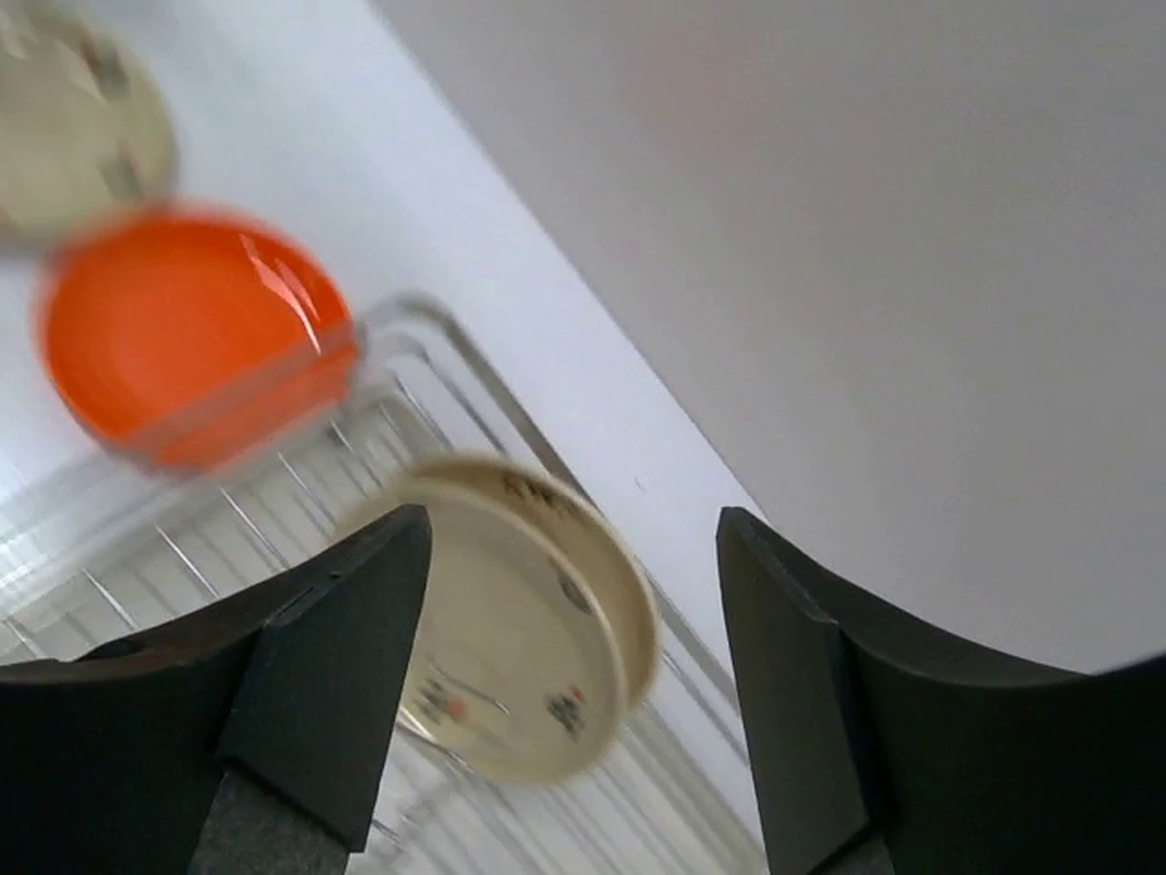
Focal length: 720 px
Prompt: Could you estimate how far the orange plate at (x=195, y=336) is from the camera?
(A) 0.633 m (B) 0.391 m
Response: B

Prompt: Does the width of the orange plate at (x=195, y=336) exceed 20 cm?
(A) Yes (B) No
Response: B

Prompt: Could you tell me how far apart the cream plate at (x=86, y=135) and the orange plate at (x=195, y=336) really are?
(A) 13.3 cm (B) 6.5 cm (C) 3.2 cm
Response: A

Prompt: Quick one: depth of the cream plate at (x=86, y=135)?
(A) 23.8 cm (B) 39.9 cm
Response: B

